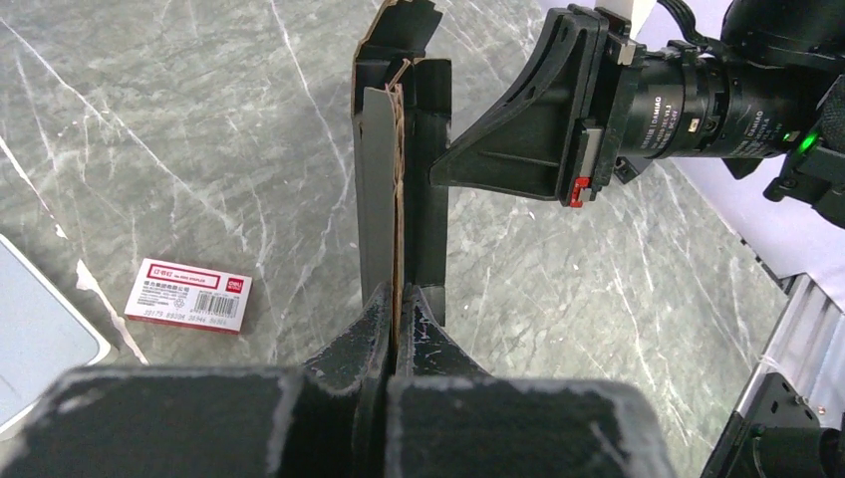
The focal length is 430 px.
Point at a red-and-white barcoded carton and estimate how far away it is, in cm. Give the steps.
Location: (183, 296)
Opposite edges: (182, 326), (193, 267)
Apparent size = √((193 - 182)² + (326 - 267)²) = 60 px
Physical size ≈ 3.9 cm
Distance = focal length · physical size / apparent size = 430 · 3.9 / 60 = 27.9 cm
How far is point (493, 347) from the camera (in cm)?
36.2
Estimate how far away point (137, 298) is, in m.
0.267
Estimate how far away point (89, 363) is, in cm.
23.9
